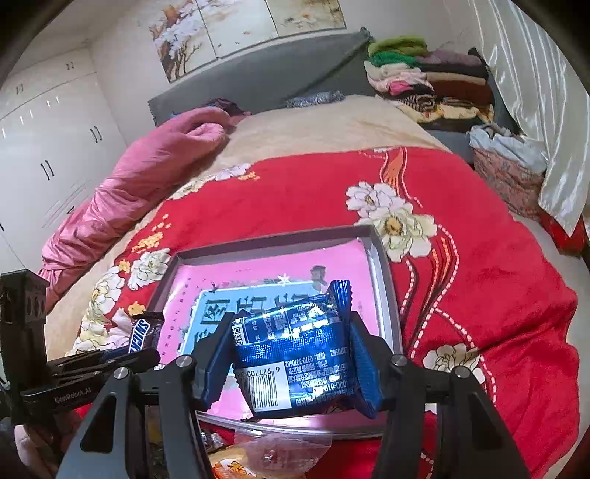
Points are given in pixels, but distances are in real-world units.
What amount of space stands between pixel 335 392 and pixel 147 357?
0.169 metres

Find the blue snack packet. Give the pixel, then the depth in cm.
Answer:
(295, 354), 9.1 cm

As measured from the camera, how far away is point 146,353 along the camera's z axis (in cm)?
15.7

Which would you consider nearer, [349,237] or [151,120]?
[349,237]

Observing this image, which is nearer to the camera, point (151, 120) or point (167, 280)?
point (167, 280)

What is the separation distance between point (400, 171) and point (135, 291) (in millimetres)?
543

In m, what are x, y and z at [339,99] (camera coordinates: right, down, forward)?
(0.330, -1.109, 1.278)

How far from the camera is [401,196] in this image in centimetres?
34.8

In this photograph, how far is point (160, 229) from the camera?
1.548ft

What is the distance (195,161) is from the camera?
30.54 inches

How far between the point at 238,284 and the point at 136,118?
2.750 metres

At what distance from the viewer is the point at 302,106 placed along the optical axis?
1377 mm

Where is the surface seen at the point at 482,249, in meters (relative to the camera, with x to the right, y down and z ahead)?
(0.230, -0.010, 0.203)

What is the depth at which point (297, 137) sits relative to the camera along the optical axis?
739mm

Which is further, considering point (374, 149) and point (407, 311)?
point (374, 149)

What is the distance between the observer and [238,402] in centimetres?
18.3

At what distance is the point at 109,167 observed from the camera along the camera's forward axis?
1797 mm

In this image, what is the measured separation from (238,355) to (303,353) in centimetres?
3.1
